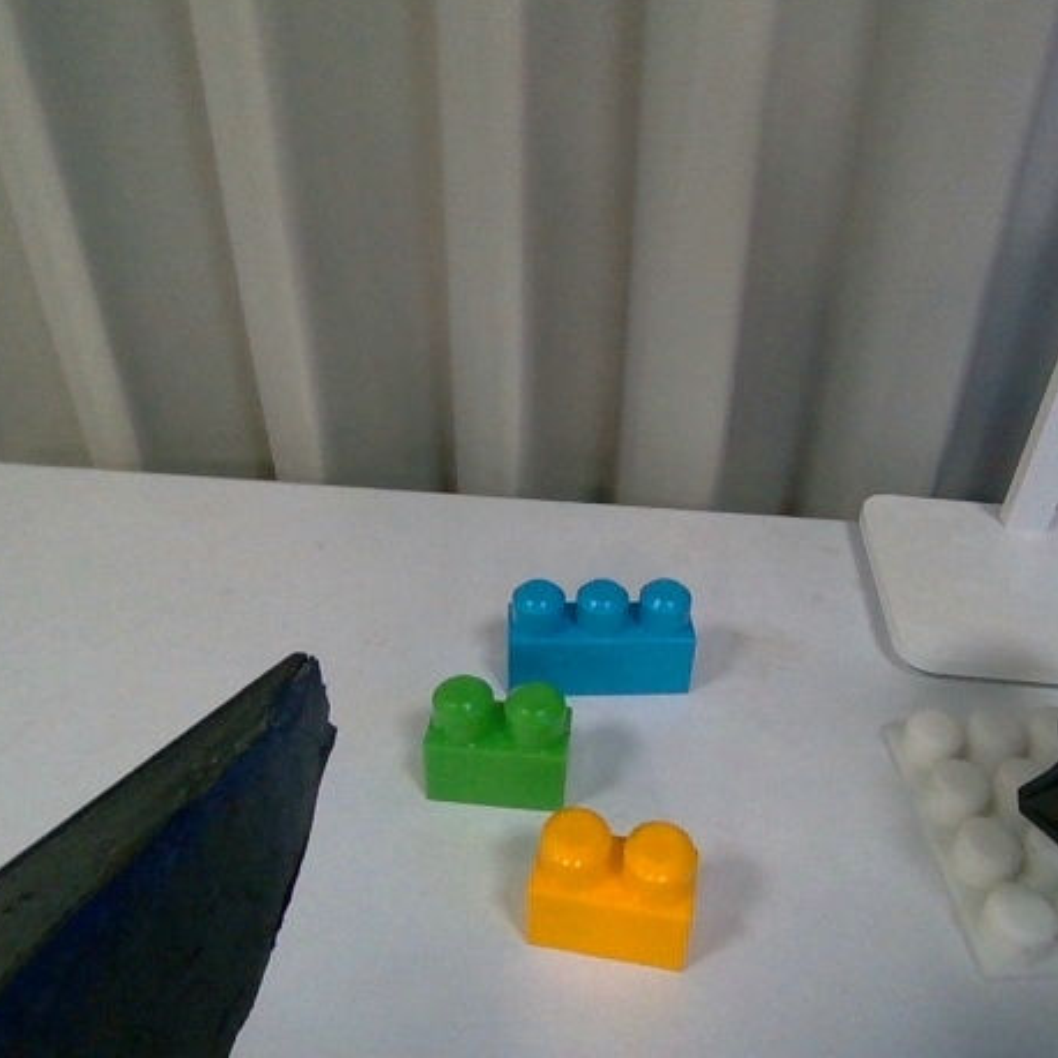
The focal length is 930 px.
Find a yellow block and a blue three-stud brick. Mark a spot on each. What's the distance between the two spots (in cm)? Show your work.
Yellow block: pixel (617, 883), depth ≈ 35.3 cm
Blue three-stud brick: pixel (604, 638), depth ≈ 47.1 cm
Offset in the image plane ≈ 7.9 cm
Depth offset = 47.1 − 35.3 = 11.8 cm
Straight-line distance = √(offset in the image plane² + depth offset²) = √(7.9² + 11.8²) = 14.2 cm
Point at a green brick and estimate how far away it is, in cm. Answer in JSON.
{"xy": [495, 747], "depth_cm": 40.6}
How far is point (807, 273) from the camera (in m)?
0.628
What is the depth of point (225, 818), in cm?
7.8
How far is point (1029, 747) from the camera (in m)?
0.452
